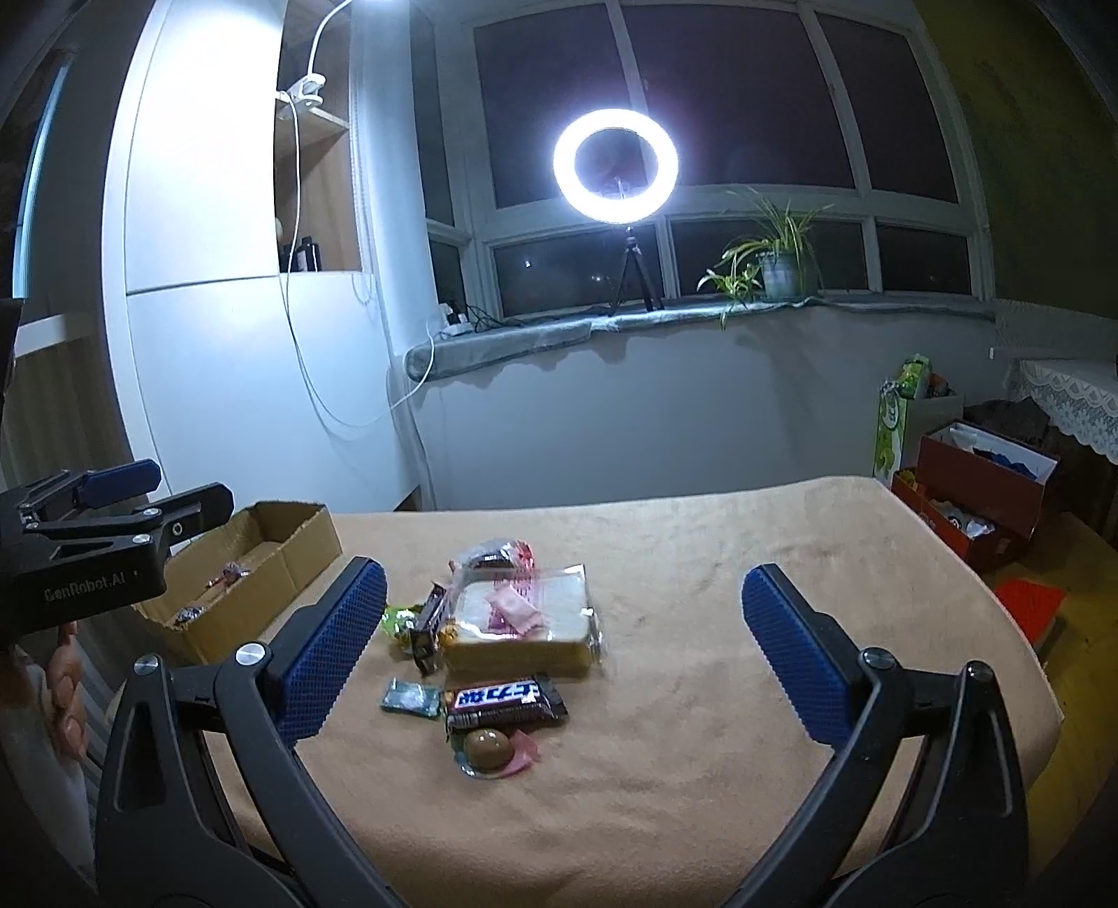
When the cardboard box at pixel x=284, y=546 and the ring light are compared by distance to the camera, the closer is the cardboard box.
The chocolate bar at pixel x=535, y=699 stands 2.7 cm high.
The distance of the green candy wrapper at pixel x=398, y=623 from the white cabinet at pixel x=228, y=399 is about 43.5 cm.
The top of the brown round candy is 1.6 cm above the work surface.
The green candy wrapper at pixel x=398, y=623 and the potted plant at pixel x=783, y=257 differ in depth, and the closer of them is the green candy wrapper.
